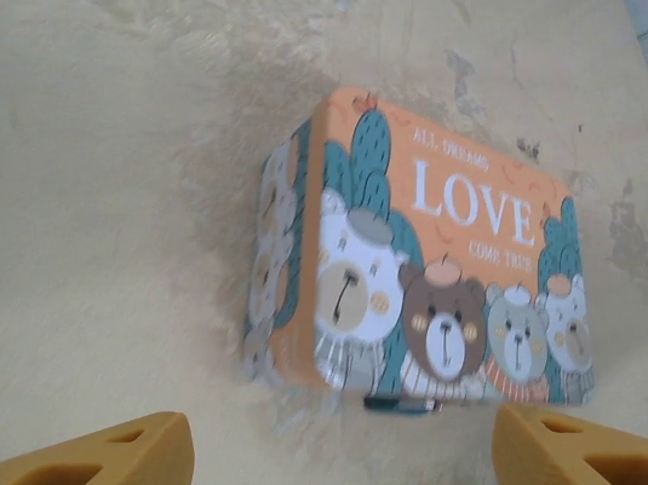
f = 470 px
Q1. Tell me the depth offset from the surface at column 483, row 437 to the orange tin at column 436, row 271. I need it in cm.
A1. -8.7

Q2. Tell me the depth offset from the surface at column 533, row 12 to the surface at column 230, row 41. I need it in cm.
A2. -19.8

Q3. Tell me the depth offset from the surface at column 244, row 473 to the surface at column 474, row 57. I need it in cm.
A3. 18.1

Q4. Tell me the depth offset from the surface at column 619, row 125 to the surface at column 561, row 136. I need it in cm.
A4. -7.2

